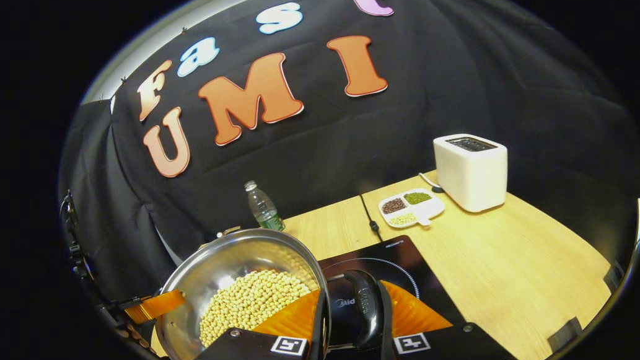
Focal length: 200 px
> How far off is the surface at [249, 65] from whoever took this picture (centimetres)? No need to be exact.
About 56 centimetres
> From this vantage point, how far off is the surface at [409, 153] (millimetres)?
About 646 millimetres
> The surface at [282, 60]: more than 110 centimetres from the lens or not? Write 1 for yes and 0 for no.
0
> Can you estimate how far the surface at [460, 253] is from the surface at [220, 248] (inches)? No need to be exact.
About 16 inches
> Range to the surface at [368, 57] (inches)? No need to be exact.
About 21 inches
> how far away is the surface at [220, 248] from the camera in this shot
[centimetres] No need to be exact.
About 25 centimetres
